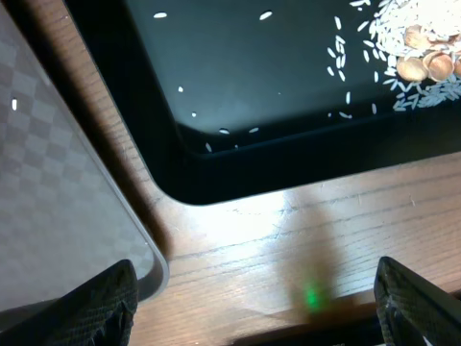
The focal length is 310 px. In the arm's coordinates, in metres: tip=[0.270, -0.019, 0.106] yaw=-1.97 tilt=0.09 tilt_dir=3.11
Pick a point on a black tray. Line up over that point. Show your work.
Black tray: at (247, 63)
Where the gripper would land: (244, 134)
Offset right in the image ≈ 0.001 m
Offset up in the image ≈ 0.044 m
Image right, in the arm's axes = (cos(yaw), sin(yaw)) = (cos(-1.97), sin(-1.97)) = (-0.389, -0.921)
Image up, in the arm's axes = (-sin(yaw), cos(yaw)) = (0.921, -0.389)
Move = offset right × image right + offset up × image up = 0.001 × (-0.389, -0.921) + 0.044 × (0.921, -0.389) = (0.040, -0.018) m
Target = tip + move = (0.270, -0.019) + (0.040, -0.018) = (0.310, -0.037) m
Distance to move = √(0.040² + (-0.018)²) = 0.044 m
Lined up to begin with (within 0.02 m)? 0.044 ≥ 0.02, so no
